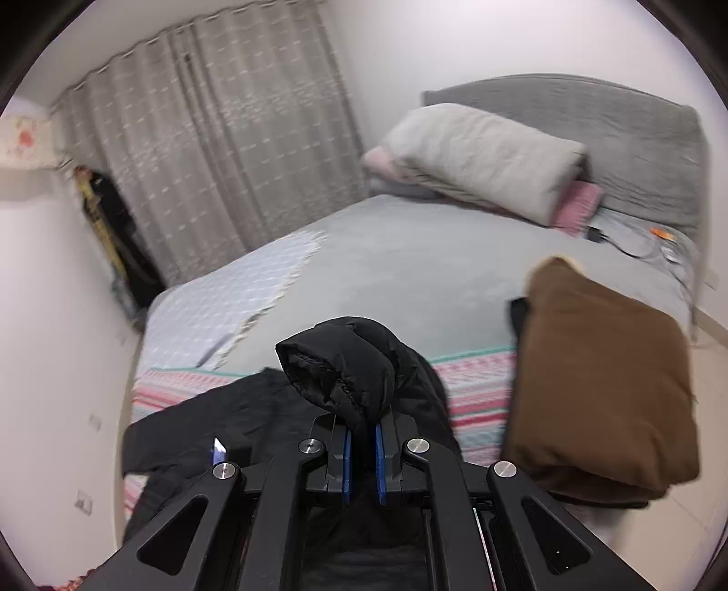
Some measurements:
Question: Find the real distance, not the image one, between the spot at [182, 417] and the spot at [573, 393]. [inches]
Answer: 29.2 in

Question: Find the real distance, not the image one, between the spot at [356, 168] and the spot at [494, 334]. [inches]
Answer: 93.0 in

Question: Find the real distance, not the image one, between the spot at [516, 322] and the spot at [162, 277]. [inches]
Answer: 96.1 in

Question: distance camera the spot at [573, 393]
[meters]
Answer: 0.246 m

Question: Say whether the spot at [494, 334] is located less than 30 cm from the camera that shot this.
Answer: no

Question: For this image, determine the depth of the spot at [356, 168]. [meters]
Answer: 2.401 m

